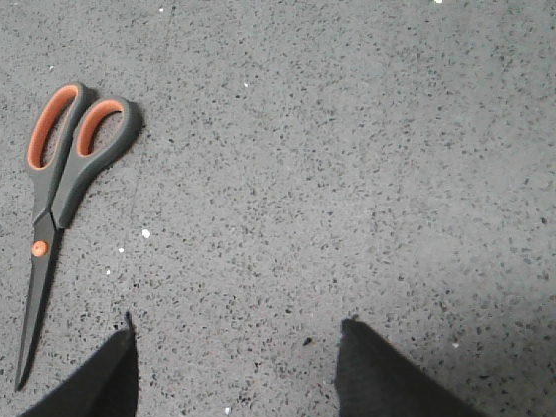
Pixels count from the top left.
**Does the scissors located at <63, 179> lie left or right of the jaws?**
left

**In this picture, how far from the camera is the scissors located at <63, 179>? I need it in m. No need to be exact.**
Around 0.31 m.

